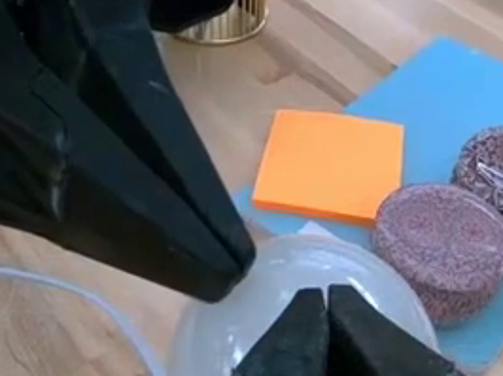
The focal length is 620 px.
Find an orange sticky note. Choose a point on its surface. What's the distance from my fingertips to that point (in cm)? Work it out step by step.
Where the fingertips would meet: pixel (332, 326), depth: about 10.9 cm
Orange sticky note: pixel (329, 165), depth: about 33.9 cm
Forward = object depth - fingertip depth = 33.9 - 10.9 = 23.0 cm
Right of the fingertips: about 2.1 cm
Down from the fingertips: about -5.0 cm
Straight-line distance = sqrt(forward^2 + right^2 + down^2) = sqrt(23.0^2 + 2.1^2 + (-5.0)^2) = 23.6 cm
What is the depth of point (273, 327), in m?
0.087
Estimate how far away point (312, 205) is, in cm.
32.1
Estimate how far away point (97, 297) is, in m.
0.295
